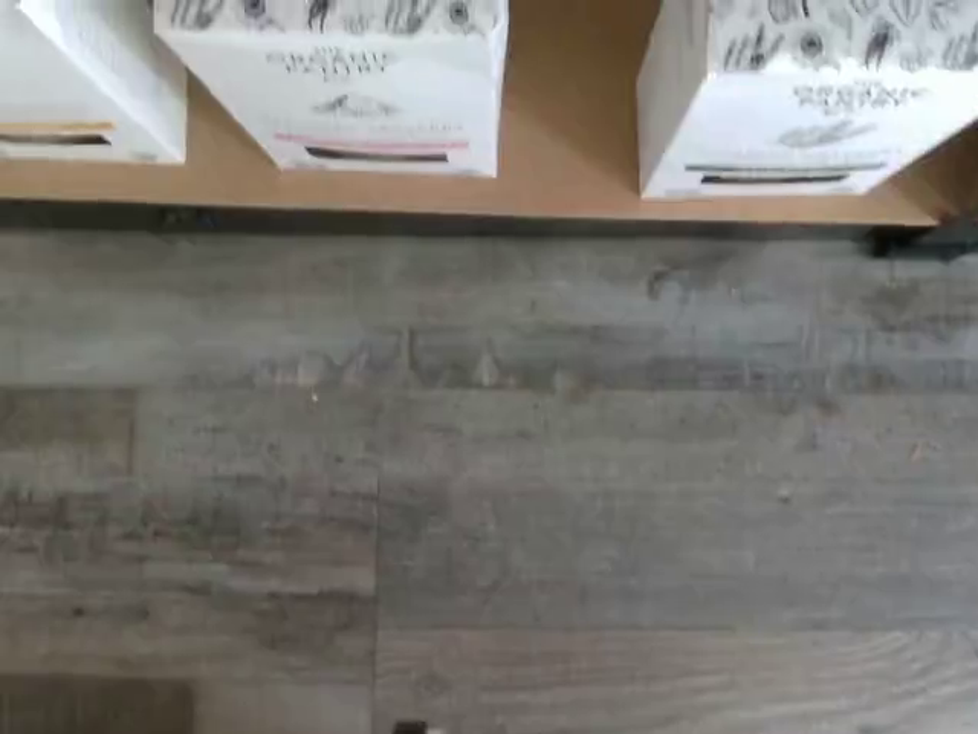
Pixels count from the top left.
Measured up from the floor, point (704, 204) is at 2.9 inches.
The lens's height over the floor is 22.3 inches.
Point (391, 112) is 6.9 inches above the floor.
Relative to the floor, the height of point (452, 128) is 6.1 inches.
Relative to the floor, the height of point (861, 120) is 8.0 inches.
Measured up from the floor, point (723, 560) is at 0.0 inches.
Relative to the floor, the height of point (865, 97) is 9.1 inches.
